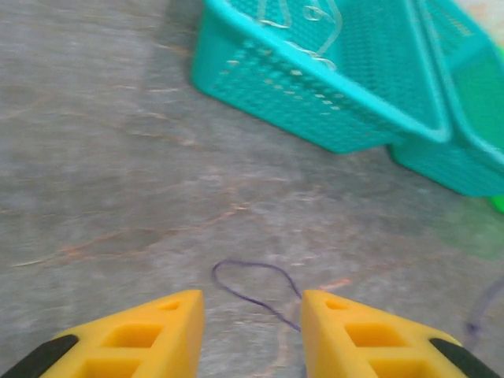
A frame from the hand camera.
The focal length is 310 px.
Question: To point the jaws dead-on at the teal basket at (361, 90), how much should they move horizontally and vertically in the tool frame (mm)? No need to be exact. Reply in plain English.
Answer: The alignment correction needed for the teal basket at (361, 90) in the gripper's own frame is 81 mm right and 38 mm up.

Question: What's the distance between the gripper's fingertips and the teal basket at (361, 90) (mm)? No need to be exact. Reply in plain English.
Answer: The gap from the gripper tips to the teal basket at (361, 90) is around 196 mm.

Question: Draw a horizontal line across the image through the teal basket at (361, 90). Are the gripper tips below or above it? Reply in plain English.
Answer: In the image, the gripper tips are below the teal basket at (361, 90).

